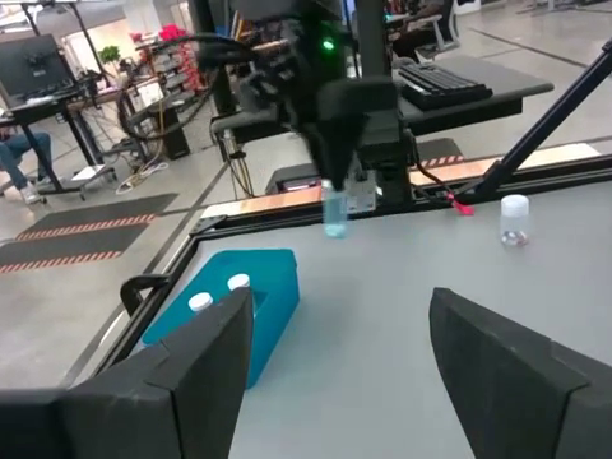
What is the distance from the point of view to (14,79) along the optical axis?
11.440 ft

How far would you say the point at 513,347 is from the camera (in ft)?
0.23

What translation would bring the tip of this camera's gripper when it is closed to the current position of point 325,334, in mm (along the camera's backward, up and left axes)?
(-383, -105, -14)

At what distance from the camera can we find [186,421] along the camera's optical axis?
6.2 centimetres

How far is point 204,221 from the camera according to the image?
0.82m

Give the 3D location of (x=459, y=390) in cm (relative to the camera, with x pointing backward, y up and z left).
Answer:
(-8.8, -3.5, -3.3)

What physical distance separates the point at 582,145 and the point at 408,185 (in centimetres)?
31.8

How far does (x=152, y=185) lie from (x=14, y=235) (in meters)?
1.25

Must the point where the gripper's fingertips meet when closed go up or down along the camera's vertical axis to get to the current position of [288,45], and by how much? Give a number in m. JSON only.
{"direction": "up", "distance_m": 0.174}

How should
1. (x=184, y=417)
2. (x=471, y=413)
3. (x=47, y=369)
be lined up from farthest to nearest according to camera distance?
(x=47, y=369) → (x=471, y=413) → (x=184, y=417)

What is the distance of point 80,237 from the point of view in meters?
3.25

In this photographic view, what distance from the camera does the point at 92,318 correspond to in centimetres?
223.2

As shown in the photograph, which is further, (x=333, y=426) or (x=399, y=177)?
(x=399, y=177)

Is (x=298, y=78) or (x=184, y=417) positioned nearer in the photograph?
(x=184, y=417)

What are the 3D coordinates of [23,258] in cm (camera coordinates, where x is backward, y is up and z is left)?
(-315.2, -22.2, 218.3)

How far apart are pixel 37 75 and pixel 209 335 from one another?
4417 mm

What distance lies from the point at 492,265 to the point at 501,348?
19.58 inches

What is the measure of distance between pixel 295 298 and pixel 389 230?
0.20m

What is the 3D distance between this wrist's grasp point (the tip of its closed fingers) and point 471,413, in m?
0.04

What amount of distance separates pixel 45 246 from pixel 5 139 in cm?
137.2

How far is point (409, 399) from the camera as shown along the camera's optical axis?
39.4 centimetres

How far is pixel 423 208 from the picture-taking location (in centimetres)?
67.8

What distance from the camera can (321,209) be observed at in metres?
0.75

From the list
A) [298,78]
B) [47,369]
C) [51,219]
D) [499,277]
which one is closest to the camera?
[298,78]

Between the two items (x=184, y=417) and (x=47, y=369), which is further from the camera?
(x=47, y=369)

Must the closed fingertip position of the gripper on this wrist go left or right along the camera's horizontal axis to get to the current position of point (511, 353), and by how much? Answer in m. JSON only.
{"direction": "right", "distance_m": 0.025}

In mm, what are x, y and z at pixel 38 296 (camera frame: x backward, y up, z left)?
(-2575, -422, 1687)
